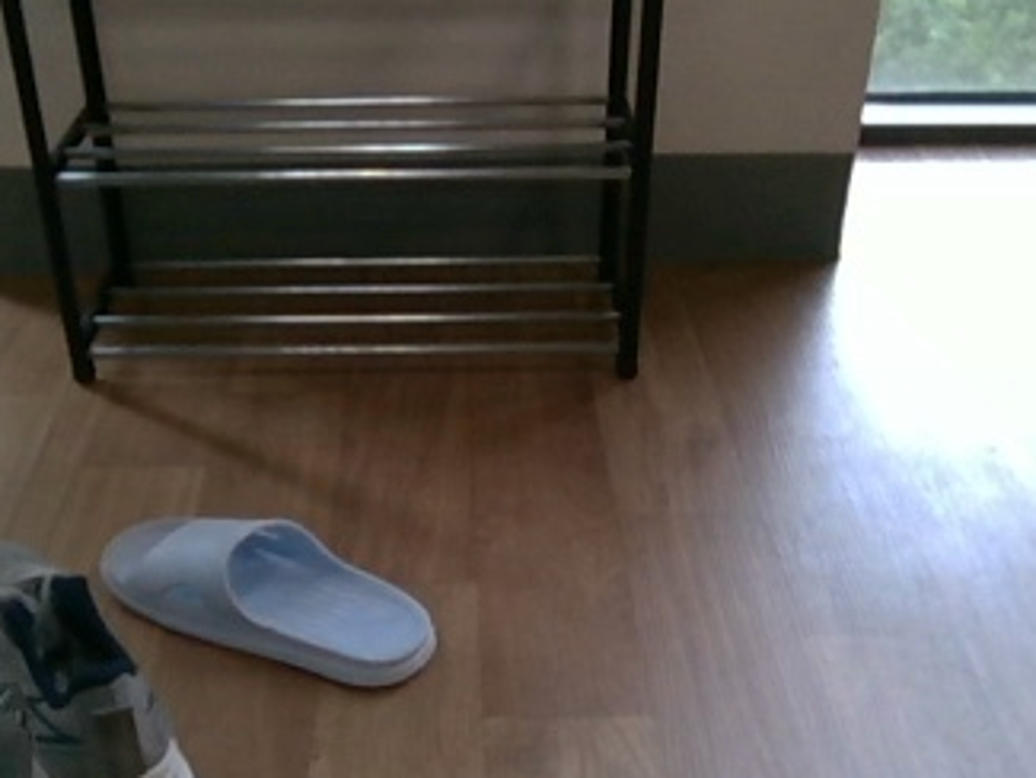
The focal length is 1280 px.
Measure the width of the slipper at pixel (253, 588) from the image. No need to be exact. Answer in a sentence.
The real-world width of the slipper at pixel (253, 588) is close to 4 inches.
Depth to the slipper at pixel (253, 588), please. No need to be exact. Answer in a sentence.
The picture puts the slipper at pixel (253, 588) at a depth of 33 inches.
